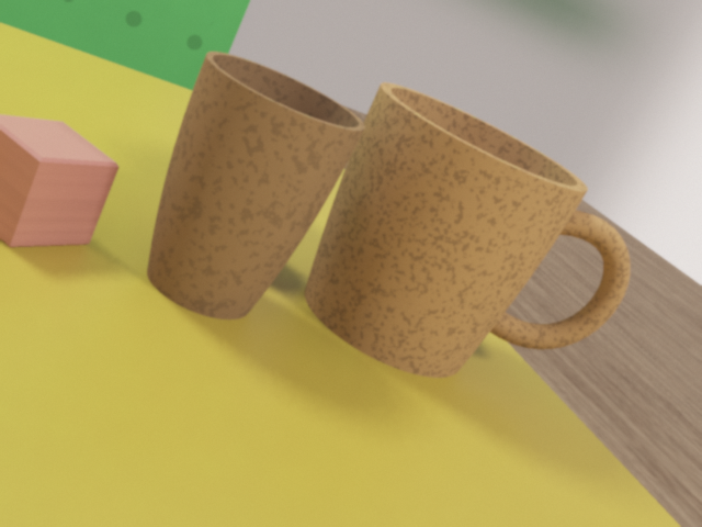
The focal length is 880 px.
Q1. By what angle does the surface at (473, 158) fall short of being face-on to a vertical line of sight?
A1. about 89°

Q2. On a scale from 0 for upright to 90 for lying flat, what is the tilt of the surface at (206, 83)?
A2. about 0°

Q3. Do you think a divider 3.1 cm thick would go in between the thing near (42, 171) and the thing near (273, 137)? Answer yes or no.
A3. no

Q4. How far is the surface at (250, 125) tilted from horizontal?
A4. about 89°

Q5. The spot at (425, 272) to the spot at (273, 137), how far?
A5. about 7.4 cm

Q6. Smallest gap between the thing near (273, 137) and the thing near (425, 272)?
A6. about 1.2 cm

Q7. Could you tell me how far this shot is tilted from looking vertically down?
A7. about 72°

